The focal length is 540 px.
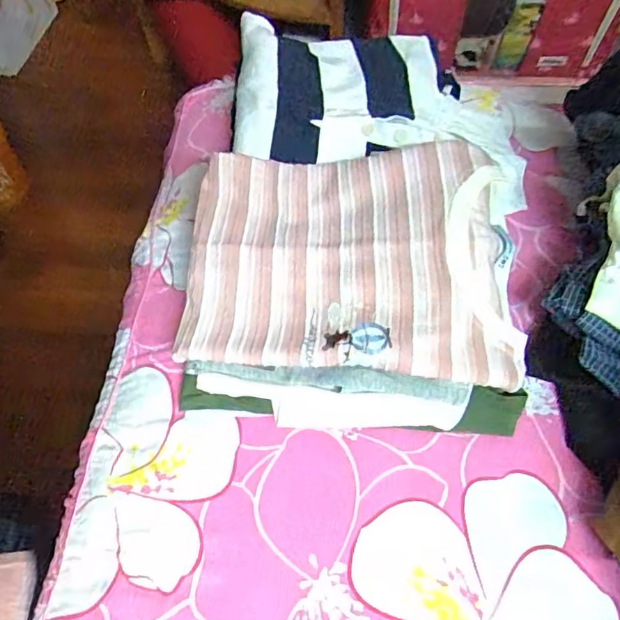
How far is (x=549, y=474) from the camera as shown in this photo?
0.505m

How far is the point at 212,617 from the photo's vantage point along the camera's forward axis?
0.449m

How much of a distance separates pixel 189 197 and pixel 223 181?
13.4 centimetres

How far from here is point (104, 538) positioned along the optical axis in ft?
1.579

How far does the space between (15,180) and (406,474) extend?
1230mm

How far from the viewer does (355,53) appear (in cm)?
71.6

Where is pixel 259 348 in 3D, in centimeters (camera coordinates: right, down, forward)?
(-4.7, 3.6, 50.0)

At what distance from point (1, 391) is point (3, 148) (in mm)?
575

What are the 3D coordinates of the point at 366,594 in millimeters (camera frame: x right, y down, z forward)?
(48, 242, 459)

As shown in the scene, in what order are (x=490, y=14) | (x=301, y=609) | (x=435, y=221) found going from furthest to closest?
1. (x=490, y=14)
2. (x=435, y=221)
3. (x=301, y=609)

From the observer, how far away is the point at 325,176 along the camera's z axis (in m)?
0.592

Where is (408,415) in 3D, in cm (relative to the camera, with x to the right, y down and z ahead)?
(9.2, 9.8, 50.4)

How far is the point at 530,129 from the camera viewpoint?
2.531 feet

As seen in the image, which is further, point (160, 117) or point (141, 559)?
point (160, 117)

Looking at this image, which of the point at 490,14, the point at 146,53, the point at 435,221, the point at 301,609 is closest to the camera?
the point at 301,609

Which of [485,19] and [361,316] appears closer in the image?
[361,316]

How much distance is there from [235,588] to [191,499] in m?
0.086

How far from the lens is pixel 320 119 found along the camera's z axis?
25.30 inches

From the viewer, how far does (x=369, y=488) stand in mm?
502

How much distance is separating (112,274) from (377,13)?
0.857m

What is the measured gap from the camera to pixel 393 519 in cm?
48.9

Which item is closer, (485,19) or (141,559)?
(141,559)

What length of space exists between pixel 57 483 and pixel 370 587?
2.759 ft
